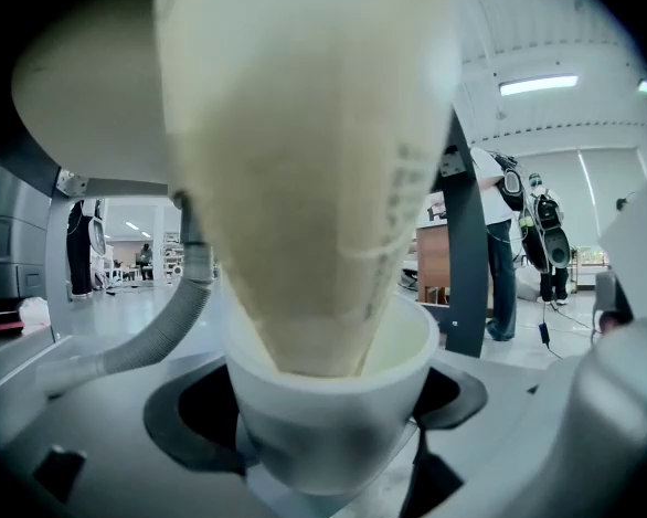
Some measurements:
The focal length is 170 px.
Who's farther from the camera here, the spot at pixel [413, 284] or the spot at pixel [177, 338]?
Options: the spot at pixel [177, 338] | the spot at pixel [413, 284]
the spot at pixel [413, 284]
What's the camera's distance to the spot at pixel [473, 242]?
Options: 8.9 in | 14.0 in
8.9 in
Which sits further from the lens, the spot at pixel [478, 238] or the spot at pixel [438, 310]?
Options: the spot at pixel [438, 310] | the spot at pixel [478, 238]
the spot at pixel [438, 310]
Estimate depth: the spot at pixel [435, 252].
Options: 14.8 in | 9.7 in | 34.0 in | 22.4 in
34.0 in
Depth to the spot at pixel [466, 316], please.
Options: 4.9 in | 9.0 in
9.0 in
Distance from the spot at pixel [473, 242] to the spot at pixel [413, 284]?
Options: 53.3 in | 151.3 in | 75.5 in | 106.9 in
53.3 in
